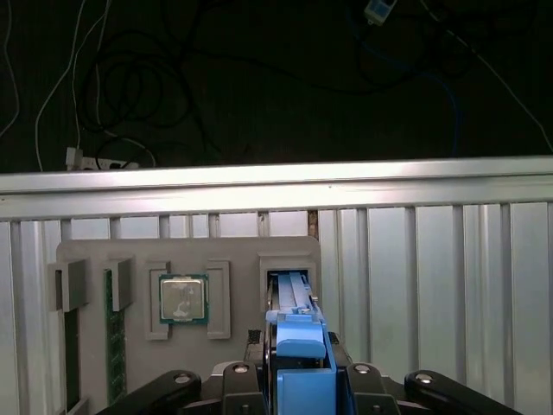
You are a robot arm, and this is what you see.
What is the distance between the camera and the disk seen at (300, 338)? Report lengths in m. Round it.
Approximately 0.12 m.
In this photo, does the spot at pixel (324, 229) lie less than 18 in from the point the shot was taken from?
Yes.
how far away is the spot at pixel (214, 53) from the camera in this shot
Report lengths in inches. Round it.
Approximately 43 in.
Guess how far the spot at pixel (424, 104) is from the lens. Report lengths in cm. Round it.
Approximately 111 cm.
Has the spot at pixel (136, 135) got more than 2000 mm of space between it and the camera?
No.
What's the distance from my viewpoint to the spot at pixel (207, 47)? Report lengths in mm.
Approximately 1090 mm.
